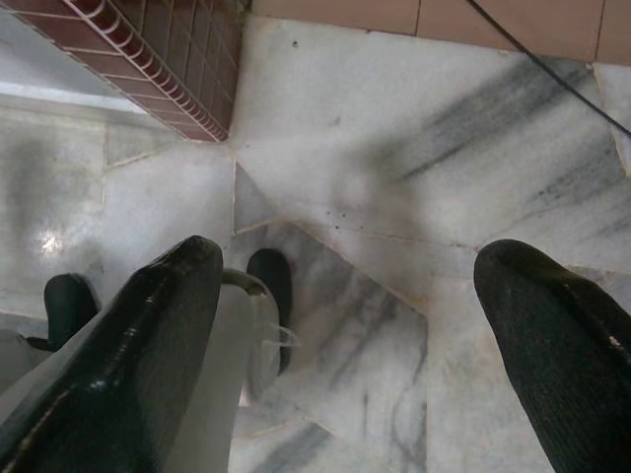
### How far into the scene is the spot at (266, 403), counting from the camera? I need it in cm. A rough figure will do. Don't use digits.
Sixty-two centimetres

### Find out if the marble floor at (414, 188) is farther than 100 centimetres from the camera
No

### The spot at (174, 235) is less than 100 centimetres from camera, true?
Yes

